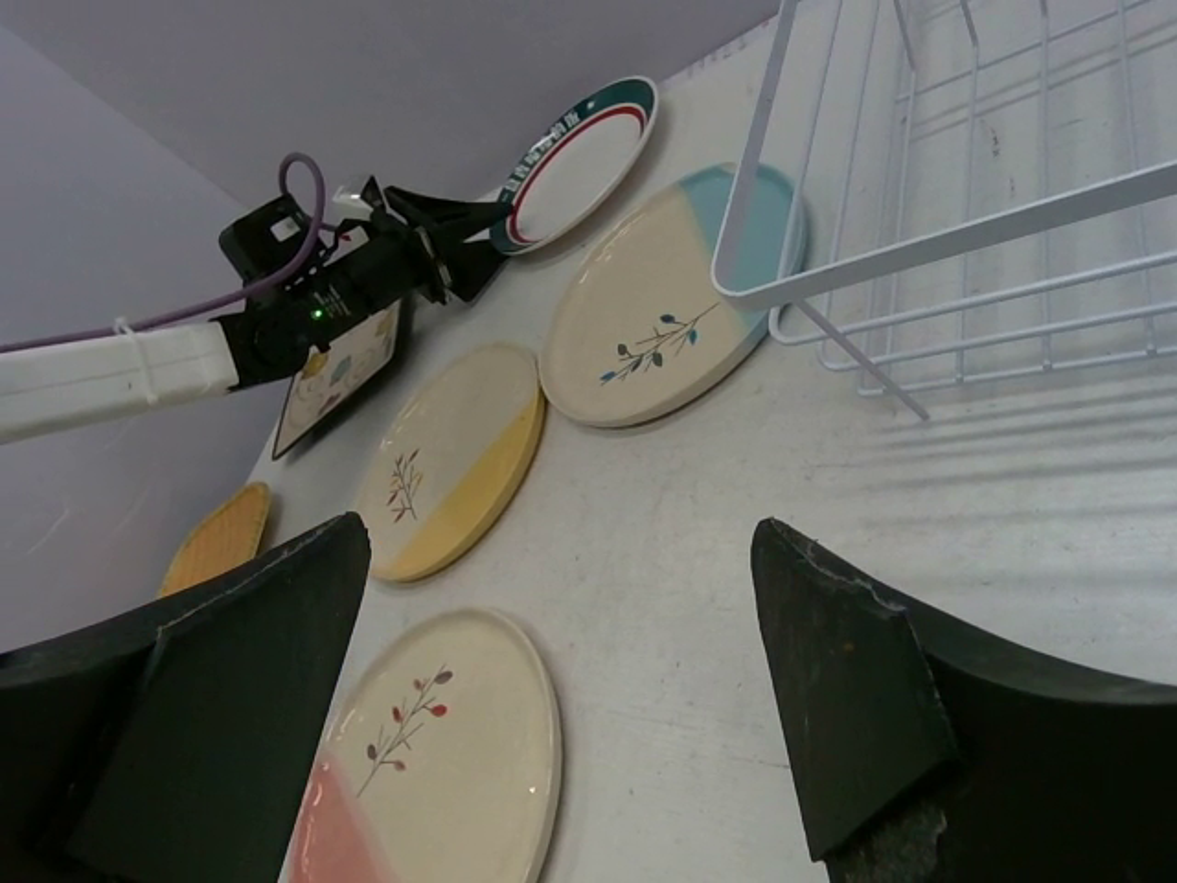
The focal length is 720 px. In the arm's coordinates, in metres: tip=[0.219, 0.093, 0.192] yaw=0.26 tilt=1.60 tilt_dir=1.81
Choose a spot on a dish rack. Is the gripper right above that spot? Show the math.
Dish rack: at (979, 155)
Spot straight below the gripper: (899, 758)
Error right in the image ~ 0.124 m
Error up in the image ~ 0.273 m
Image right, in the arm's axes = (cos(yaw), sin(yaw)) = (cos(0.26), sin(0.26)) = (0.966, 0.257)
Image up, in the arm's axes = (-sin(yaw), cos(yaw)) = (-0.257, 0.966)
Move = error right * image right + error up * image up = 0.124 * (0.966, 0.257) + 0.273 * (-0.257, 0.966) = (0.050, 0.296) m
Target = tip + move = (0.219, 0.093) + (0.050, 0.296) = (0.269, 0.389) m
Length of the move = sqrt(0.050**2 + 0.296**2) = 0.300 m
Lined up (within 0.02 m)? 0.300 >= 0.02, so no
